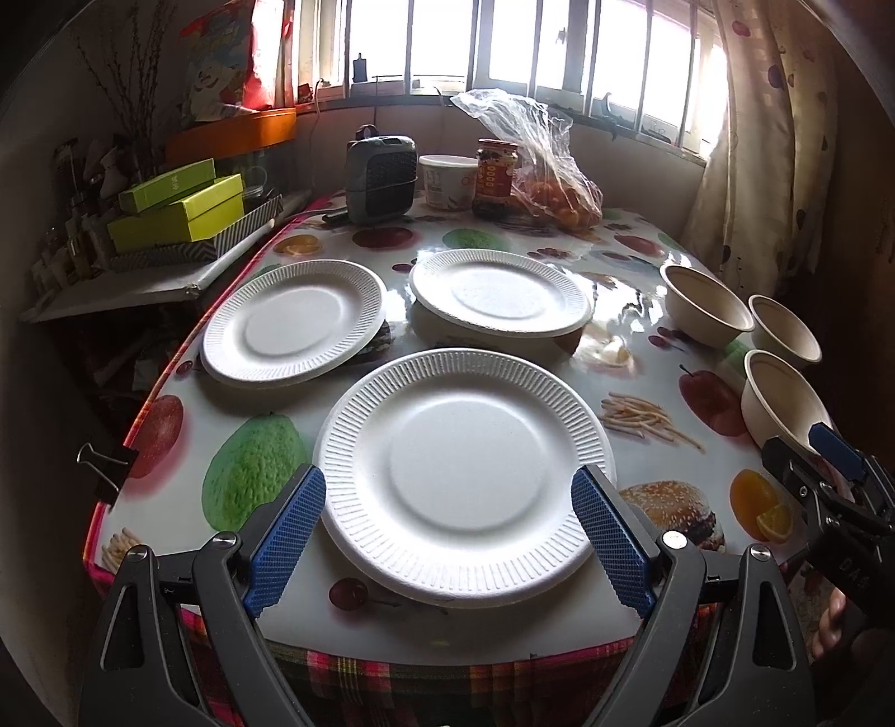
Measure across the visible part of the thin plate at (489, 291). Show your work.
Real size ≈ 17.3 cm
Edge pixels: (410, 275), (592, 311)
Size in pixels = sqrt((592 - 410)^2 + (311 - 275)^2) = 186 px
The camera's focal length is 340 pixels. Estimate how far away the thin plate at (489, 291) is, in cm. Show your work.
Depth = focal length * real size / size in pixels = 340 * 17.3 / 186 = 31.6 cm
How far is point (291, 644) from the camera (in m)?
0.11
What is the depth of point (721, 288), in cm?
31.6
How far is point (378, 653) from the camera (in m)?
0.12
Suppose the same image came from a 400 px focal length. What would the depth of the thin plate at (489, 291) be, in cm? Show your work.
Depth = focal length * real size / size in pixels = 400 * 17.3 / 186 = 37.2 cm
